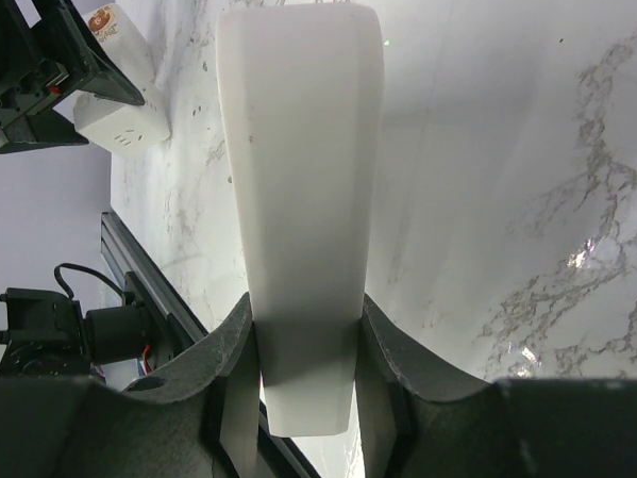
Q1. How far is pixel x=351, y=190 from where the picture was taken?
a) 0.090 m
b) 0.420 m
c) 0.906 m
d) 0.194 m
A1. a) 0.090 m

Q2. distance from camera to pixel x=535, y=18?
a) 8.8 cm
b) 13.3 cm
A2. b) 13.3 cm

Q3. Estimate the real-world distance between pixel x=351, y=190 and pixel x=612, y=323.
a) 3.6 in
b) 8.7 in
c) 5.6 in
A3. a) 3.6 in

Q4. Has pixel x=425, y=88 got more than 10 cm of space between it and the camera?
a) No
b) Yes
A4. b) Yes

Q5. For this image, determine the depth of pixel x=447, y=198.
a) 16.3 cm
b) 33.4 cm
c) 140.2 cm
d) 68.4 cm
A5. a) 16.3 cm

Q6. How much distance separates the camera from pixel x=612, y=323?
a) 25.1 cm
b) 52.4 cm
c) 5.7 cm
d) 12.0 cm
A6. d) 12.0 cm

